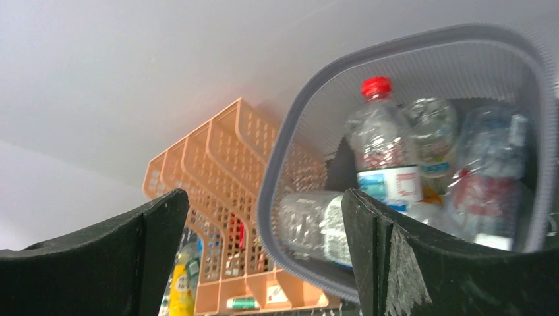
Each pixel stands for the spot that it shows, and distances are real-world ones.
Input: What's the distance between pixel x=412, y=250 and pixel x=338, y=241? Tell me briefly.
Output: Close to 0.184m.
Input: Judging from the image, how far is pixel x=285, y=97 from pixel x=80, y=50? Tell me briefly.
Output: 0.378m or so.
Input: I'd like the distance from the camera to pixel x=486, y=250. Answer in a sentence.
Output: It's 0.069m away.
